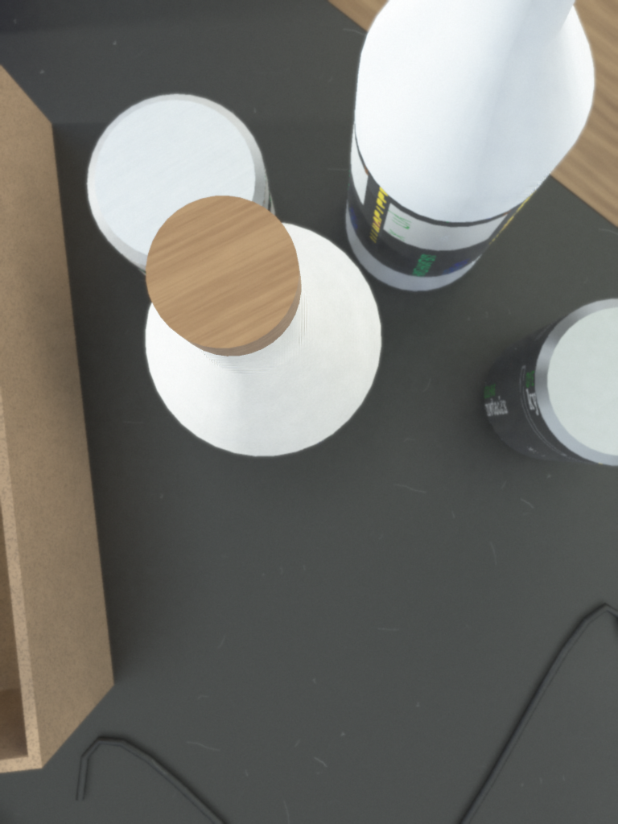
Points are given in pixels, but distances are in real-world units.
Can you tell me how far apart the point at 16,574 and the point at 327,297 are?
0.608ft

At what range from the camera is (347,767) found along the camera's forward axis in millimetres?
470

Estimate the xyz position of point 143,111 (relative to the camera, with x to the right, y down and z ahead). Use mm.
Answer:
(-68, -124, 371)

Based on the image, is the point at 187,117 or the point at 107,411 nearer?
the point at 187,117

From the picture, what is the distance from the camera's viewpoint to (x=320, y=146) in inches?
18.91

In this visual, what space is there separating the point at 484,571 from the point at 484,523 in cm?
2.5

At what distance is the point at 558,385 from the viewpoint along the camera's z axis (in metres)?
0.35

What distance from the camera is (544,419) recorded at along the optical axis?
356 millimetres

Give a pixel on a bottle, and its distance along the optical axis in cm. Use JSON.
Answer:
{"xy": [245, 311], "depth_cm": 17.6}

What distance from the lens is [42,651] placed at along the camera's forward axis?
1.214 ft

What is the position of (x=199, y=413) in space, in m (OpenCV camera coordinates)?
(-0.033, 0.000, 0.274)

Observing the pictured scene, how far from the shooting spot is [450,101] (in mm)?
259

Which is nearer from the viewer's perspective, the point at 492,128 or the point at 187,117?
the point at 492,128

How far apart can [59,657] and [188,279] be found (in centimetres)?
26.6

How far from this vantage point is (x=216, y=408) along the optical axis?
0.865ft

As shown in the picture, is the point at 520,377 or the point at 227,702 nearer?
the point at 520,377

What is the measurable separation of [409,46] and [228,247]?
12.1cm

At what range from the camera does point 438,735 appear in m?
0.47
